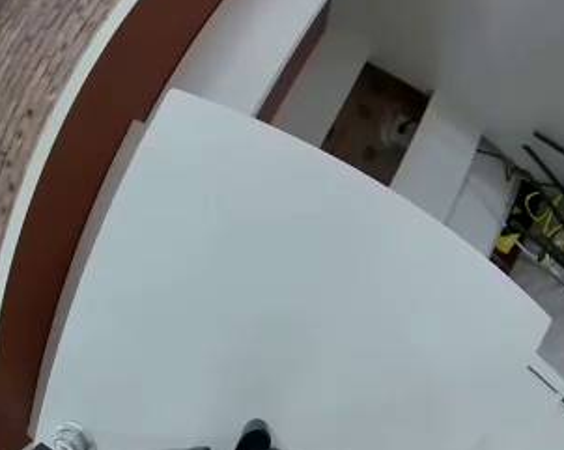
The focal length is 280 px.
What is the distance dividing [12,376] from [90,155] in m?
0.18

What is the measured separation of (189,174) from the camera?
0.330 feet

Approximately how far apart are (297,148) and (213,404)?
0.10 m

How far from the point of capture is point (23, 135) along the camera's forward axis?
0.74 metres

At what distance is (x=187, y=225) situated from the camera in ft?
0.32

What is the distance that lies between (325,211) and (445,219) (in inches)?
24.54

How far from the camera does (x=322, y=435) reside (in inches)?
3.46

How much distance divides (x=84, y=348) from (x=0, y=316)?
11.3cm

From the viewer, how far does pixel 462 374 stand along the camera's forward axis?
0.10m

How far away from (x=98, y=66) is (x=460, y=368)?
244 mm

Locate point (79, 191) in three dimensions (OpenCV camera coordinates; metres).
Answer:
(-0.137, -0.031, 0.169)

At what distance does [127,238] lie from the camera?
0.306 ft

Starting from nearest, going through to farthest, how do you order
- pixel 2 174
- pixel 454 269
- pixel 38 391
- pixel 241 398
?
pixel 241 398, pixel 454 269, pixel 38 391, pixel 2 174

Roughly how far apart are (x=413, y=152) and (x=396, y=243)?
23.83 inches

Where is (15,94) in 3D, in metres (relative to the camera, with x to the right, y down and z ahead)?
(-0.902, -0.548, 0.758)

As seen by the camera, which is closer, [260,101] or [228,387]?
[228,387]

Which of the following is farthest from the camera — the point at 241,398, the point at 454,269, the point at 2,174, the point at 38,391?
the point at 2,174

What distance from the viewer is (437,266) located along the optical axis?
0.356 feet

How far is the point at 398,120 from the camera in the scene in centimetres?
75.4

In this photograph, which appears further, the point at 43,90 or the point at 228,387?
the point at 43,90

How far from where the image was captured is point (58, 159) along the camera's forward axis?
14.3cm

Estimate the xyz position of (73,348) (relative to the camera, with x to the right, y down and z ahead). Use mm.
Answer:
(-79, 43, 82)

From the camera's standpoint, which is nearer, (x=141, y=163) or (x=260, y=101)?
(x=141, y=163)
